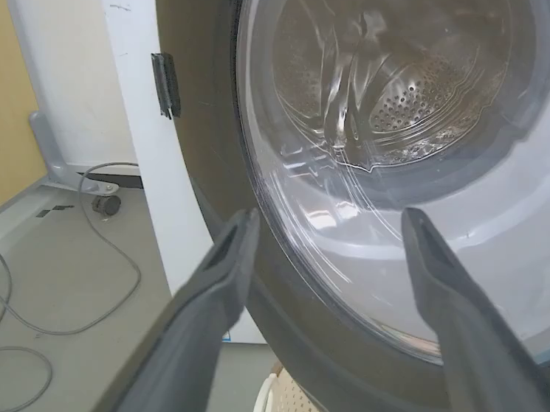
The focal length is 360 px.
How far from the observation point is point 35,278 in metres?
0.85

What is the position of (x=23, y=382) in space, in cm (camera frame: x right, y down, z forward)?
(-40.4, 28.7, 64.4)

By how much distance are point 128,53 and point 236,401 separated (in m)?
0.51

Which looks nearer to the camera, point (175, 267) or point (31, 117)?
point (175, 267)

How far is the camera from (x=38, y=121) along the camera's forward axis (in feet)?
3.27

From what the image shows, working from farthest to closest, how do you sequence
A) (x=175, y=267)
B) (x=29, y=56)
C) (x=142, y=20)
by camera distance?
(x=29, y=56) → (x=175, y=267) → (x=142, y=20)

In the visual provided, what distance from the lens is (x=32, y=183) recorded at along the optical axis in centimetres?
102.1

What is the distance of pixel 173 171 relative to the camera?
0.46 m

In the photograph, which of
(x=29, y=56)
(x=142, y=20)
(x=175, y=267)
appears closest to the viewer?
(x=142, y=20)

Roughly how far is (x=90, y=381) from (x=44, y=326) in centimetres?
17.8

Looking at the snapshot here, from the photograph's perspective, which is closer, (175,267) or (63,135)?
(175,267)

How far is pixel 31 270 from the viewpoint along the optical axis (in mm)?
876

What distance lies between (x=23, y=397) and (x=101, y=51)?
74.5 centimetres

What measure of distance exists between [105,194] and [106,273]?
0.886ft

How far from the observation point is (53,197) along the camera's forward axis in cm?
110.6

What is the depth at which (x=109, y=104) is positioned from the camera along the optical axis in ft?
3.31

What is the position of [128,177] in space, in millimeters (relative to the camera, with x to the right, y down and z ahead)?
(-418, -84, 1114)

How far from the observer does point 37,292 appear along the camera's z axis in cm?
81.6

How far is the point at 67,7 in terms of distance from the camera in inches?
34.74

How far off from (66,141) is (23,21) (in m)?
0.31

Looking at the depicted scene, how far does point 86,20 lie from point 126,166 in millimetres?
385

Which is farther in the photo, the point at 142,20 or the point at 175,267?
the point at 175,267

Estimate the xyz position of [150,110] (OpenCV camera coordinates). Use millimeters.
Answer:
(-135, -105, 418)
